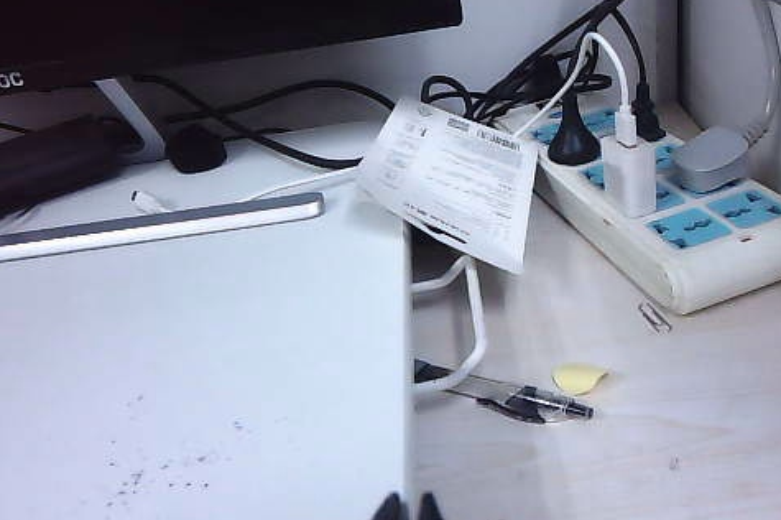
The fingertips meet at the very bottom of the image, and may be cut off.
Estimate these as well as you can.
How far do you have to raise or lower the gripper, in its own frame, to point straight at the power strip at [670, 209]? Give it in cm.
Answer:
You'd move 14.2 cm down.
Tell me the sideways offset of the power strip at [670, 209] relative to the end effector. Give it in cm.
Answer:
11.2 cm right or so.
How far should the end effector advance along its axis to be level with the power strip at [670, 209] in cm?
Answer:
31.1 cm.
